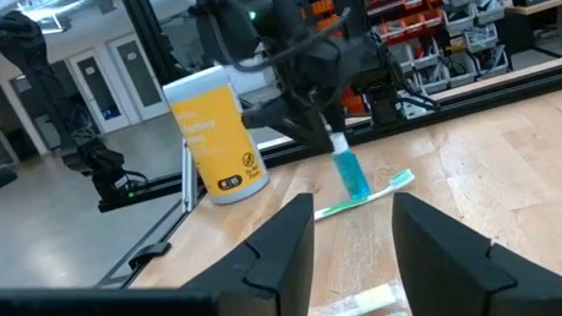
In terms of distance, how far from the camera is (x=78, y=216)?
3906 mm

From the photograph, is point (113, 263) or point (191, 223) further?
point (113, 263)

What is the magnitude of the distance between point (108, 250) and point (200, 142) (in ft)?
8.571

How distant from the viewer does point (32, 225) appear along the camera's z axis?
412.0 centimetres

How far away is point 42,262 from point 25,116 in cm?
275.4

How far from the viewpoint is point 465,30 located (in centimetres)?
198.7

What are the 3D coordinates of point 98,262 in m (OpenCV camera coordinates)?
(-1.216, 0.699, 2.778)

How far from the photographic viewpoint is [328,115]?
482 mm

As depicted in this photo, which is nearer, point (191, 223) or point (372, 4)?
point (191, 223)

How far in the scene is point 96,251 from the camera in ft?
9.740

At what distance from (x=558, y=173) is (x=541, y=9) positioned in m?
1.871

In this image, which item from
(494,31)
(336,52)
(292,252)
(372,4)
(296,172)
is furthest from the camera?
(372,4)

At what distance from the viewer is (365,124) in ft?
2.378

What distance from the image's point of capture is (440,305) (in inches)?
2.91

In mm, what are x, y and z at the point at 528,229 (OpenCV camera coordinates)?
(226, 65, 342)

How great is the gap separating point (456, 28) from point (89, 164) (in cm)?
189.8

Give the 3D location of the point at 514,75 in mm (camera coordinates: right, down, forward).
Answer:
(437, -154, 692)

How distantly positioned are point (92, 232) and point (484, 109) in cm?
340.8

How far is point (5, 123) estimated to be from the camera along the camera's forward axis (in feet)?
16.705

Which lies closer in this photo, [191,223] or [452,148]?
[452,148]

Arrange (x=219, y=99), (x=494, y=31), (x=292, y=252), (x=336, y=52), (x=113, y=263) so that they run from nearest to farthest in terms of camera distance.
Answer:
(x=292, y=252)
(x=336, y=52)
(x=219, y=99)
(x=494, y=31)
(x=113, y=263)

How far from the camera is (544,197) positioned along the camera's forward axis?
0.374 m

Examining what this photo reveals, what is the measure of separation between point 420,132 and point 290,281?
0.633 meters
